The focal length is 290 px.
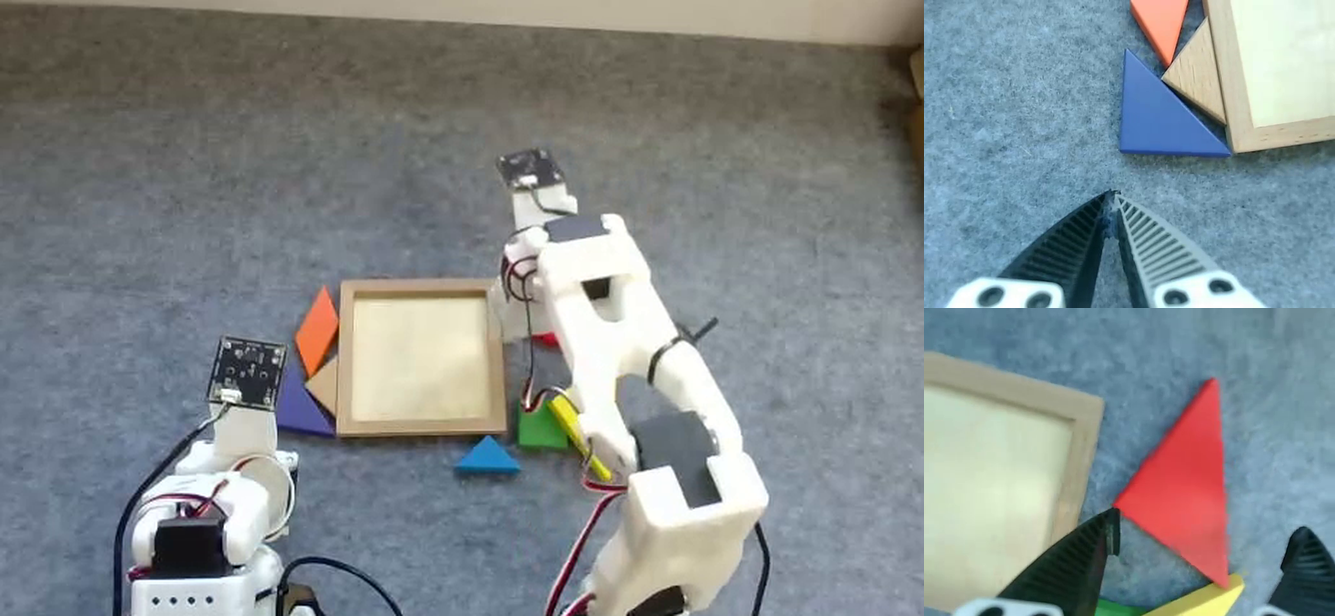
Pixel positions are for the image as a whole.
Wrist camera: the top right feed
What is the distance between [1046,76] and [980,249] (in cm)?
8.6

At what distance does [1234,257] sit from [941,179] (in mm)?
139

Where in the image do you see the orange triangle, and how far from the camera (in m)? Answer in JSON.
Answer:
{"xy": [1160, 22], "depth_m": 0.122}

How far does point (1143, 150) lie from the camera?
0.396 ft

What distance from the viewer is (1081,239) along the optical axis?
0.10 m

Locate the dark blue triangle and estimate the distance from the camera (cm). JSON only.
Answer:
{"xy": [1157, 113], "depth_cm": 12.0}

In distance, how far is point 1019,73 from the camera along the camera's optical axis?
0.14 meters

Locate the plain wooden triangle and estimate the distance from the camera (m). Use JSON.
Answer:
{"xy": [1198, 72], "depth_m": 0.120}

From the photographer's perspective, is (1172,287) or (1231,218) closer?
(1172,287)

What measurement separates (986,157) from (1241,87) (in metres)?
0.12

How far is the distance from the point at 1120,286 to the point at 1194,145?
68mm

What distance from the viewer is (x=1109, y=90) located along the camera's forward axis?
0.434 ft

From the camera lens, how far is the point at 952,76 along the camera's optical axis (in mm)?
140

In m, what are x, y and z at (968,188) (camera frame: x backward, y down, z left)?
(-0.137, 0.017, 0.076)

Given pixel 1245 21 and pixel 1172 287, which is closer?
pixel 1172 287

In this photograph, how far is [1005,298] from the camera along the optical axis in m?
0.07

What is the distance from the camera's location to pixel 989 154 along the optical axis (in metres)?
0.14

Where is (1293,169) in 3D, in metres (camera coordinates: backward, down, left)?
(-0.124, 0.007, -0.070)

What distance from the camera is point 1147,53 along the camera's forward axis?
5.15 inches
